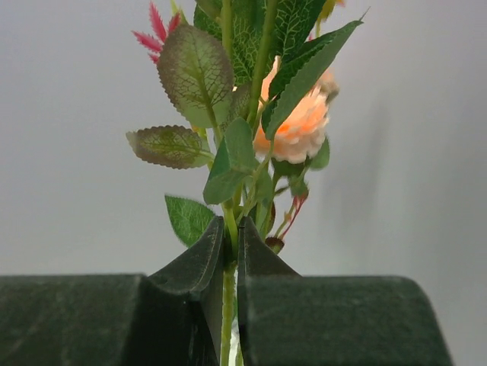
sideways offset of the peach bloom located at x=300, y=126 from fingertips: 4 centimetres to the right
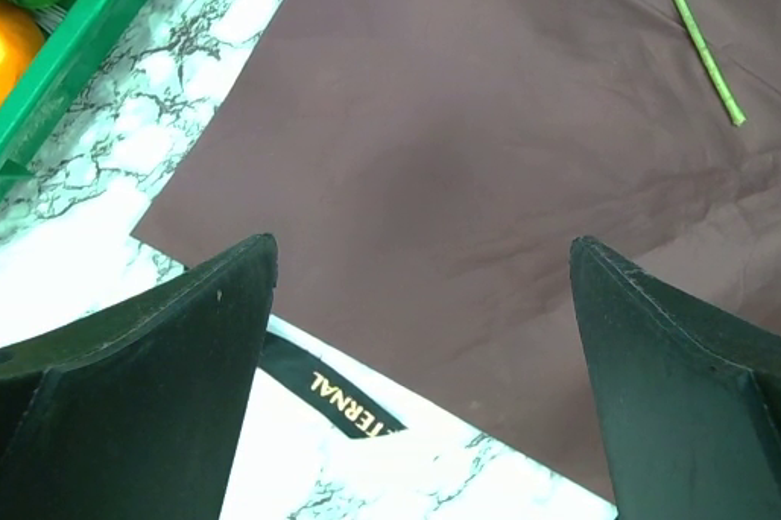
sideways offset of the black ribbon located at x=344, y=406 from fingertips: 5 centimetres to the left
